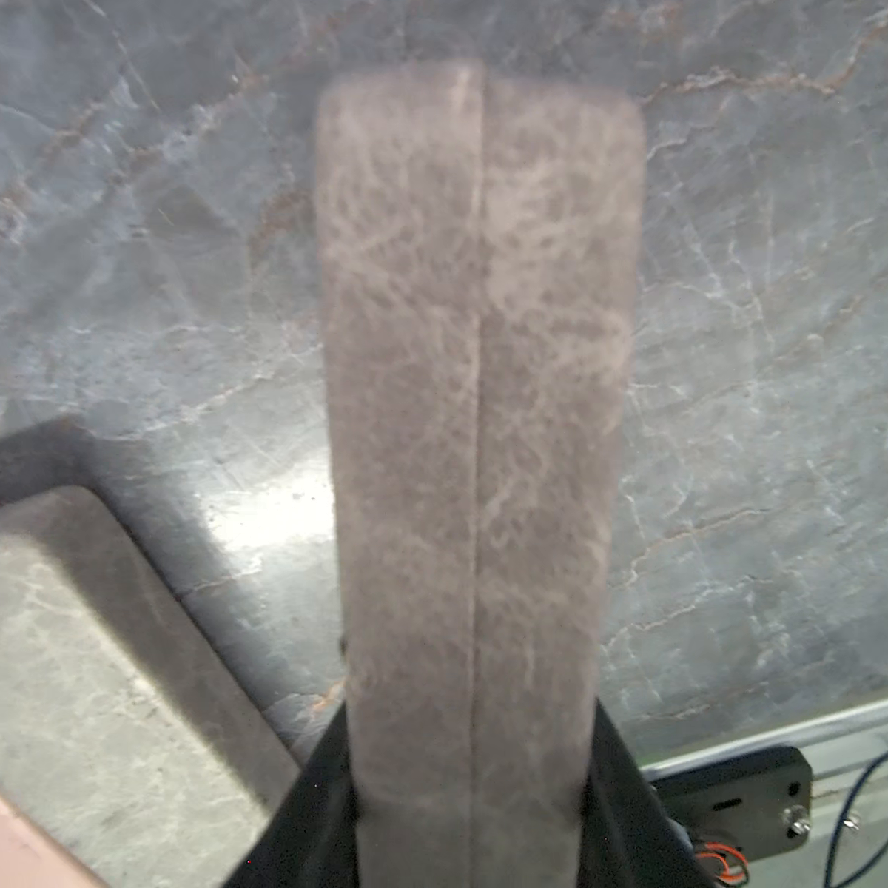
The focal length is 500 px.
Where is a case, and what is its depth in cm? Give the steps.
Pixel: (479, 385)
Edge pixels: (332, 472), (616, 478)
Apparent size = √((616 - 332)² + (478 - 472)²) = 284 px
Physical size ≈ 3.2 cm
Distance from the camera = focal length · physical size / apparent size = 500 · 3.2 / 284 = 5.6 cm
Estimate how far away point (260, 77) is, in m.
0.12
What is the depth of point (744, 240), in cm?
15.3
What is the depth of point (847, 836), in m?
0.28
